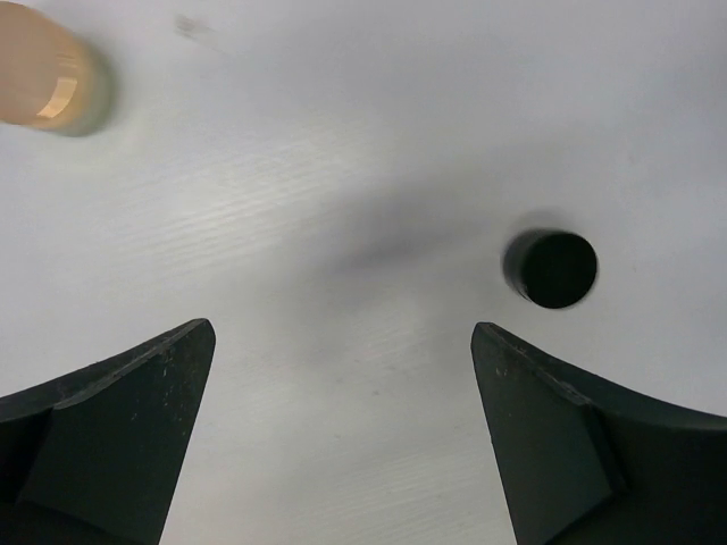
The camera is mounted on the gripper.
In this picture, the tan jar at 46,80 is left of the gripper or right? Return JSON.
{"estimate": "left"}

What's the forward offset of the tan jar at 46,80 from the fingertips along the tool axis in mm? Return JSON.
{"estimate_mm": 128}

